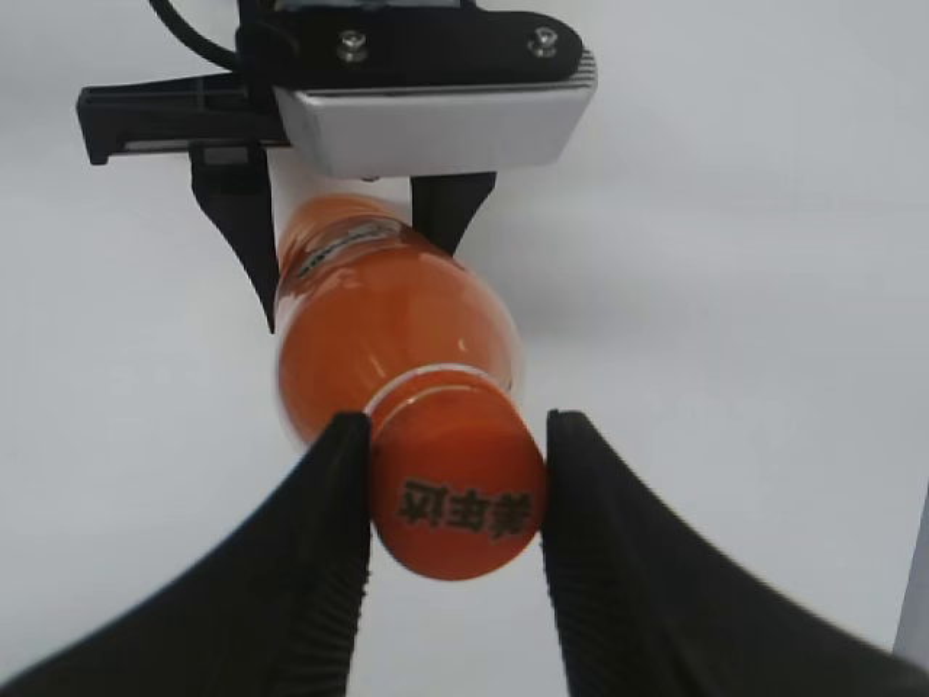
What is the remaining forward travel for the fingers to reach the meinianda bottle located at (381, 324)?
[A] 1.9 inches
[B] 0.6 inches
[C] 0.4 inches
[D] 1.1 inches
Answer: [D]
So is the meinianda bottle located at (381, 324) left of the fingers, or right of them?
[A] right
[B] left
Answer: [B]
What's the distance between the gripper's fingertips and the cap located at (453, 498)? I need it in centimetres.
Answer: 1.4 centimetres
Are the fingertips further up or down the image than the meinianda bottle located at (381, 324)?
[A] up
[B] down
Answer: [B]
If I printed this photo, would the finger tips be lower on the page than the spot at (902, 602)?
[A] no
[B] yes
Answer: [A]
